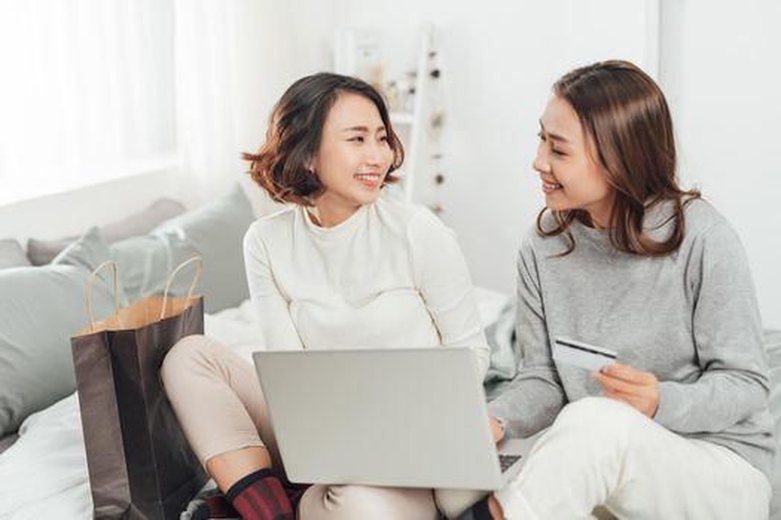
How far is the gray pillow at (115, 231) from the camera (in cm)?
266.3
